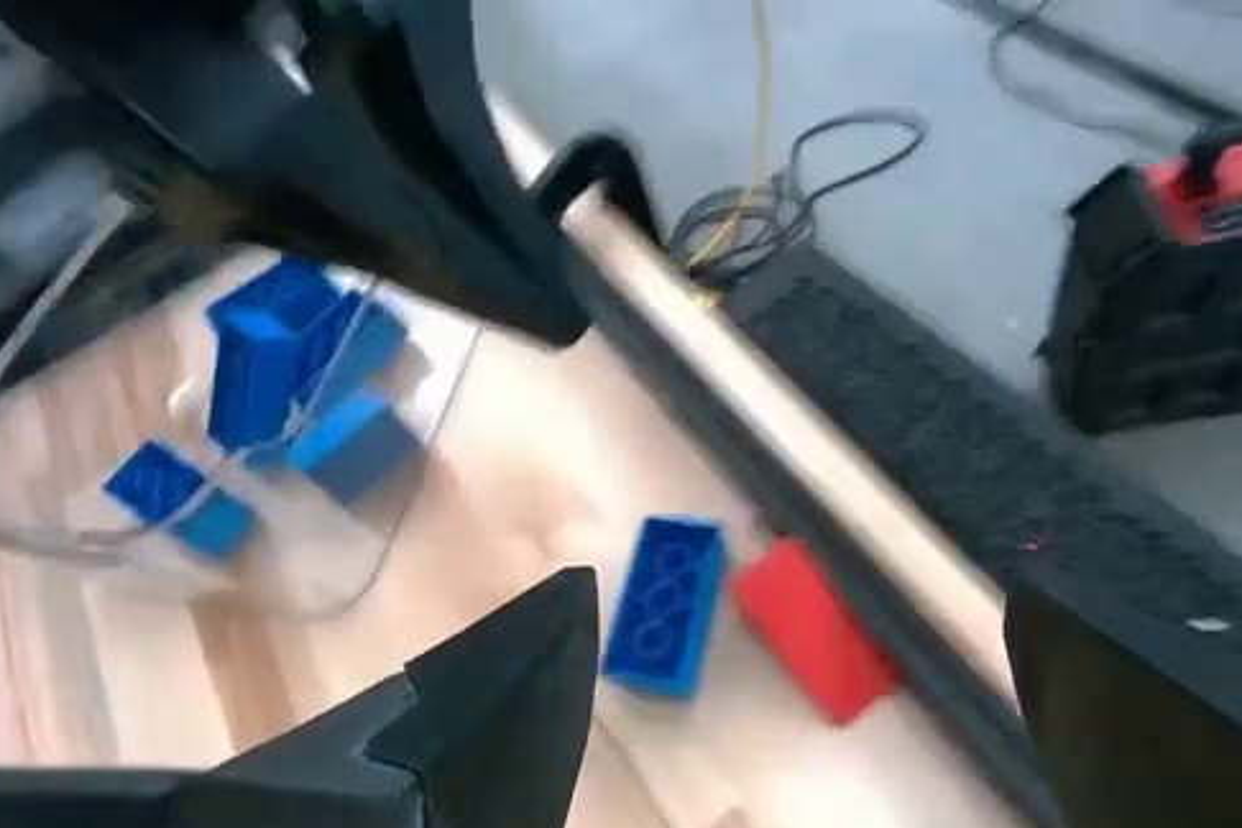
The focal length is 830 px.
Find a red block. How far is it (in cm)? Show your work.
Pixel: (811, 629)
Edges: (757, 560), (872, 704)
Apparent size = √((872 - 757)² + (704 - 560)²) = 184 px
Actual size ≈ 6.5 cm
Depth = focal length × actual size / apparent size = 830 × 6.5 / 184 = 29.3 cm
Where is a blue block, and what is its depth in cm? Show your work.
Pixel: (663, 601)
Edges: (643, 694), (690, 516)
Apparent size = √((690 - 643)² + (694 - 516)²) = 184 px
Actual size ≈ 6.8 cm
Depth = focal length × actual size / apparent size = 830 × 6.8 / 184 = 30.7 cm
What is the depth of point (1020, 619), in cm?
10.2
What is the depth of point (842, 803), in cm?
27.9
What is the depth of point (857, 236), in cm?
155.4
